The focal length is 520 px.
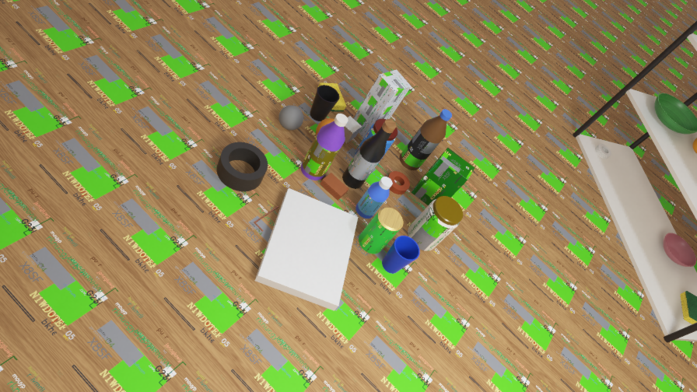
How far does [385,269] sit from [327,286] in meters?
0.184

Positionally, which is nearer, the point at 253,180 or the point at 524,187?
the point at 253,180

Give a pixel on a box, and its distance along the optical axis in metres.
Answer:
[308, 250], 1.200 metres

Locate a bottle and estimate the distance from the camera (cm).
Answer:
(368, 156), 130.2 cm

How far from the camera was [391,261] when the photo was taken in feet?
4.109

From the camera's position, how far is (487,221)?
1.538m

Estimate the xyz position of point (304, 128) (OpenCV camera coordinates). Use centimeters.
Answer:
(-12.2, -18.7, 145.6)

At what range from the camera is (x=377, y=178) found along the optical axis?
1459mm

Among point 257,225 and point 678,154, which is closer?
point 257,225

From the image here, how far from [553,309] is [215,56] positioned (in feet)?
3.855

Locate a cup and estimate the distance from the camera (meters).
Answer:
(405, 250), 1.285 meters

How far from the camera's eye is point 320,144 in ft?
4.153

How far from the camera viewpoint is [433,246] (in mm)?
1355

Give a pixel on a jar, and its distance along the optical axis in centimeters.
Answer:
[436,222], 128.2 centimeters

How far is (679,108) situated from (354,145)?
1189 millimetres

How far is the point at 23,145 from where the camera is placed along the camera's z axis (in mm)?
1101

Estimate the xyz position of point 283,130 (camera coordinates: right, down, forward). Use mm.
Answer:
(-176, -178, 1421)

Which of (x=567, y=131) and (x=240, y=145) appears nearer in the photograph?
(x=240, y=145)

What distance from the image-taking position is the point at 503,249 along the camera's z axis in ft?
4.915

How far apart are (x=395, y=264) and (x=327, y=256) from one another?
167 mm

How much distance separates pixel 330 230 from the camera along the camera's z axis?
4.120 ft
